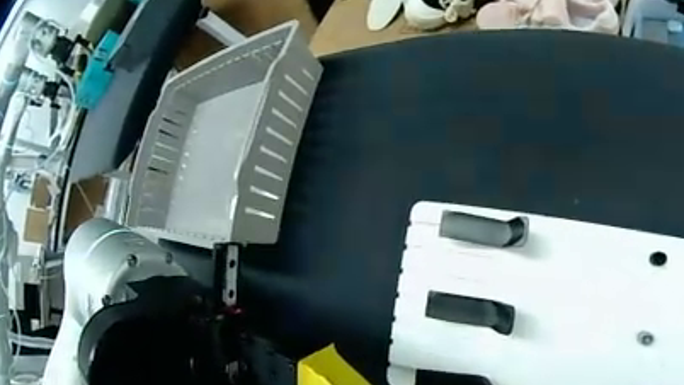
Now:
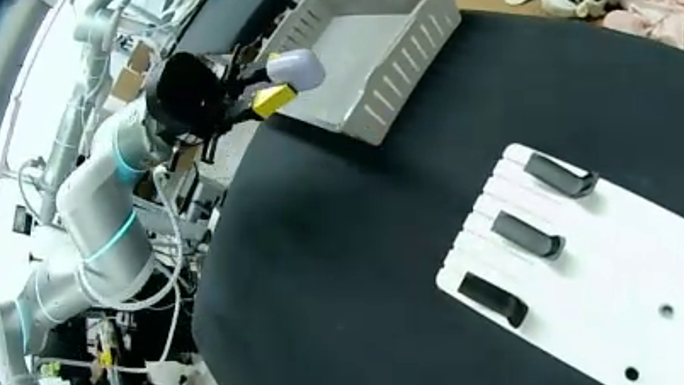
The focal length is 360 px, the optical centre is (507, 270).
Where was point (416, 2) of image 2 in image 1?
[267, 67]
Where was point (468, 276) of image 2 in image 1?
[420, 373]
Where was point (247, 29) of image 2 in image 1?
[125, 137]
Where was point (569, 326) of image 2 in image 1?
out of view
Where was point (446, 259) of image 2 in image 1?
[389, 357]
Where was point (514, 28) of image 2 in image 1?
[382, 60]
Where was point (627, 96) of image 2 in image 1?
[530, 105]
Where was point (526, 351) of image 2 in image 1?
out of view
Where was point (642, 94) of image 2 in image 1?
[547, 98]
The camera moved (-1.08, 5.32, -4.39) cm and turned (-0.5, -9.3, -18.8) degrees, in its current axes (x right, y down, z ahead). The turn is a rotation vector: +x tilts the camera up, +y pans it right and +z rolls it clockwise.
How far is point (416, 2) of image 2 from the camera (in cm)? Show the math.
Match in image 1: (267, 67)
Lens distortion: too large to triangulate
Depth ~ 39.6 cm
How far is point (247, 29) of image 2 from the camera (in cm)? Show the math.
Match in image 1: (125, 137)
Lens distortion: too large to triangulate
Depth ~ 70.5 cm
